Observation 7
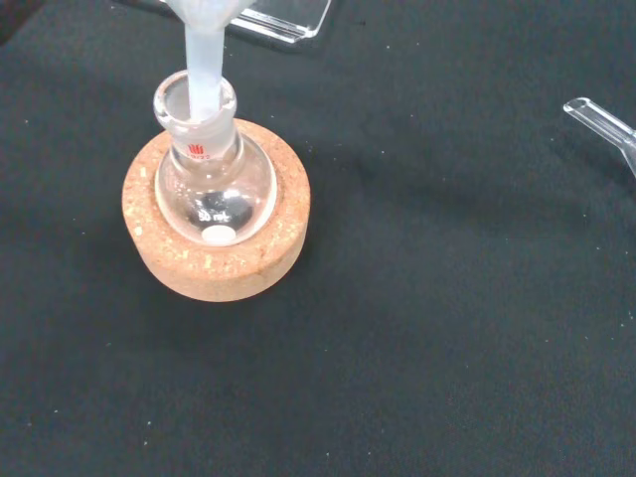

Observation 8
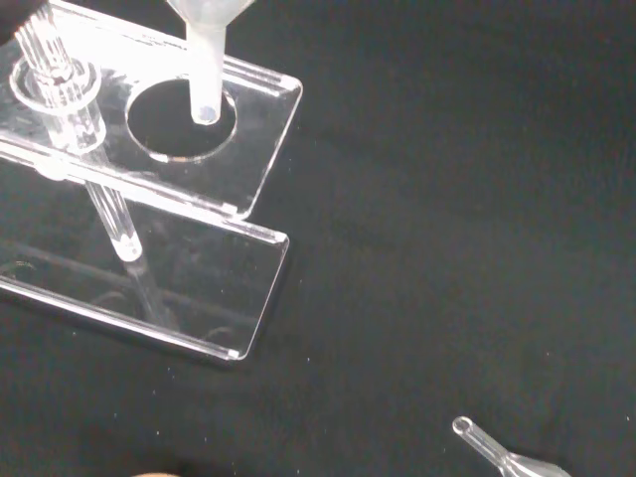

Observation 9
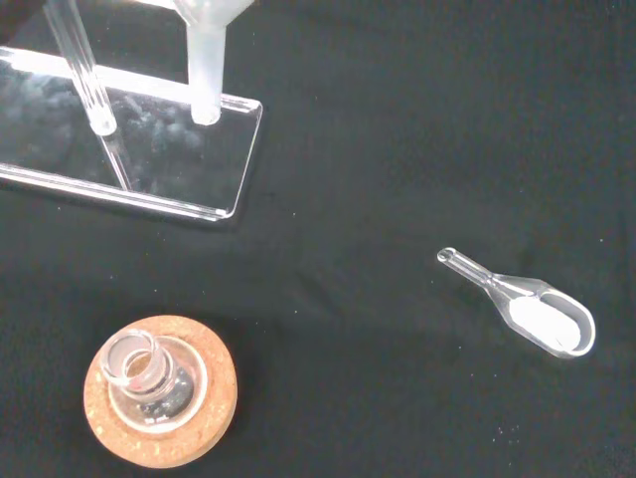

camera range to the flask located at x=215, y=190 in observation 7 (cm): 23.6
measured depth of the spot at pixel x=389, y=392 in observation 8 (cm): 39.5
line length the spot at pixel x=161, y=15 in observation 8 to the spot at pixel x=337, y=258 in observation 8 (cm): 26.8
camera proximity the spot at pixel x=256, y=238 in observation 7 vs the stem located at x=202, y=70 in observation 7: stem located at x=202, y=70 in observation 7
